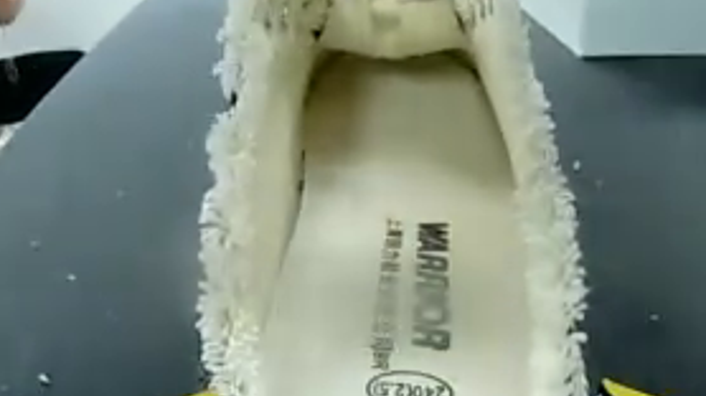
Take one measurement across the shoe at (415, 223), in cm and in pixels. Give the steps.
Actual size: about 7.3 cm
Opposite edges: (201, 247), (572, 206)
Size in the image = sqrt((572 - 201)^2 + (247 - 206)^2) = 373 px
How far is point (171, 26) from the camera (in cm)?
41.9
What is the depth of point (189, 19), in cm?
43.2
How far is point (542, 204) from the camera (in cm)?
10.4
